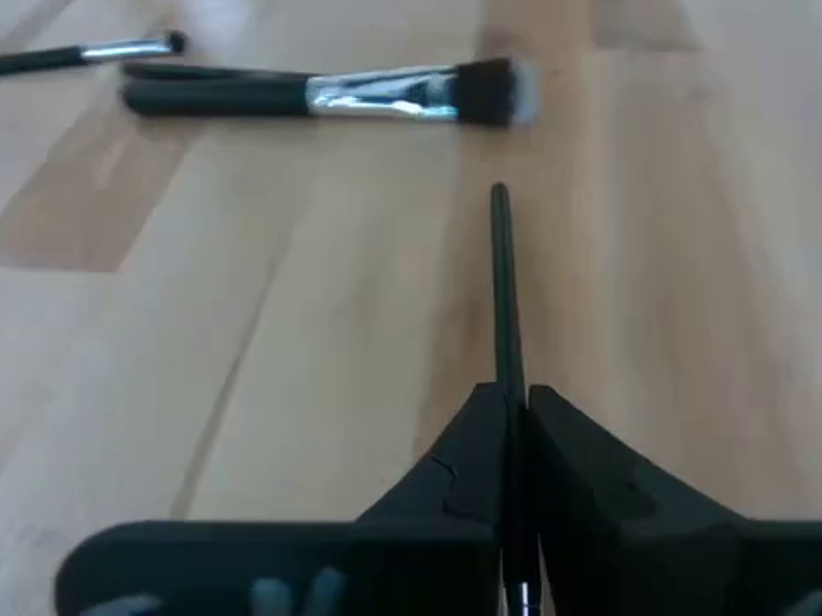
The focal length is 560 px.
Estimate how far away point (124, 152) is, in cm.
17.5
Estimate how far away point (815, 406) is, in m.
0.12
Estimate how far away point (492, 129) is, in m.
0.18
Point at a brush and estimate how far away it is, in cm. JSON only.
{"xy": [480, 92], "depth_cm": 17.2}
